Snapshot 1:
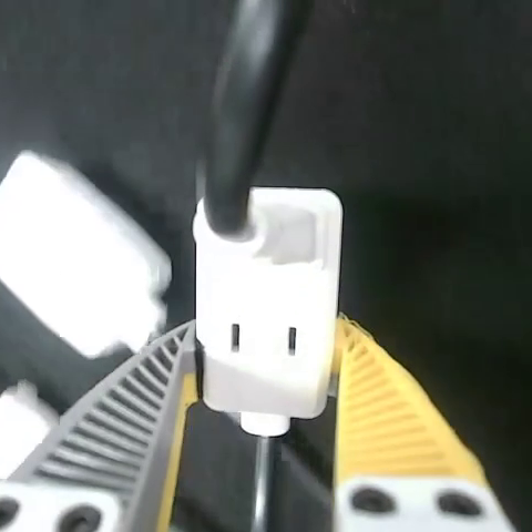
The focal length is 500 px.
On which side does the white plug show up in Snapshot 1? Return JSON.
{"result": "left"}
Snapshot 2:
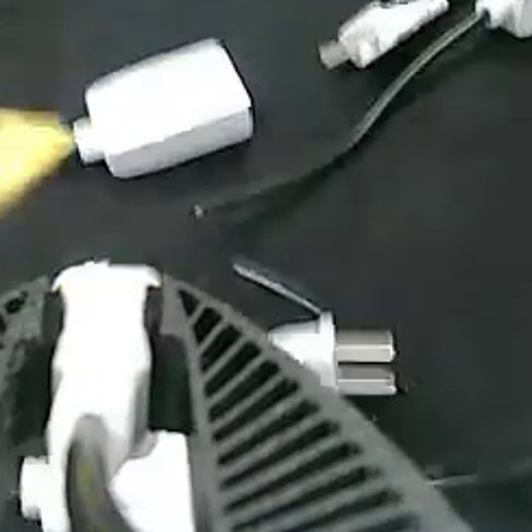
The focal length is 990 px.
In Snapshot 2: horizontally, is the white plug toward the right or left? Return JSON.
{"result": "left"}
